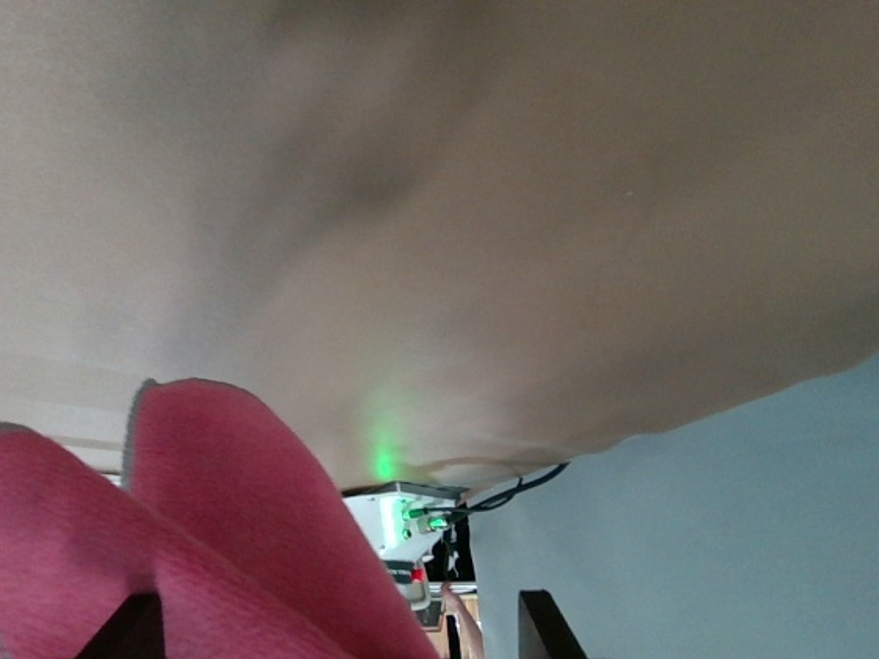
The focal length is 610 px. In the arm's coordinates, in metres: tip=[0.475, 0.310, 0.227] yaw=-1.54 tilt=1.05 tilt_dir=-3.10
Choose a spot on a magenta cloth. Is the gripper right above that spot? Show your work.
Magenta cloth: at (296, 645)
Spot straight below the gripper: (333, 32)
Error right in the image ≈ -0.012 m
Error up in the image ≈ -0.004 m
Image right, in the arm's axes = (cos(yaw), sin(yaw)) = (cos(-1.54), sin(-1.54)) = (0.031, -1.000)
Image up, in the arm's axes = (-sin(yaw), cos(yaw)) = (1.000, 0.031)
Move = error right * image right + error up * image up = -0.012 * (0.031, -1.000) + (-0.004) * (1.000, 0.031) = (-0.004, 0.012) m
New position = tip + move = (0.475, 0.310) + (-0.004, 0.012) = (0.471, 0.322) m
Length of the move = sqrt((-0.004)^2 + 0.012^2) = 0.013 m
Lined up (within 0.02 m)? 0.013 < 0.02, so yes
